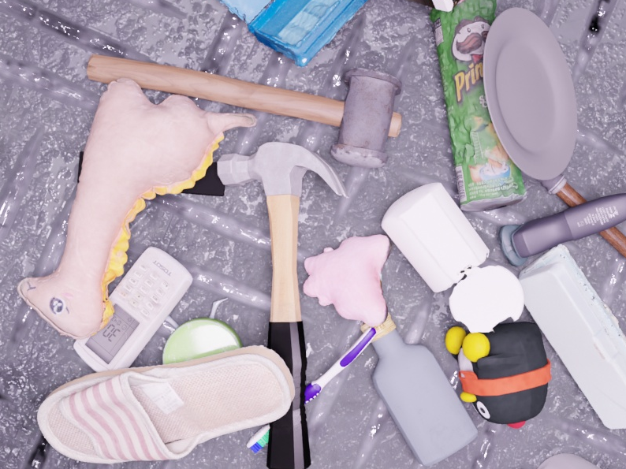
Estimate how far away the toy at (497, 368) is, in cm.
75.5
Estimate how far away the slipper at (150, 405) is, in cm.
69.9
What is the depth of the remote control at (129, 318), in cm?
74.1
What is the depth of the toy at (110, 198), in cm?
71.5
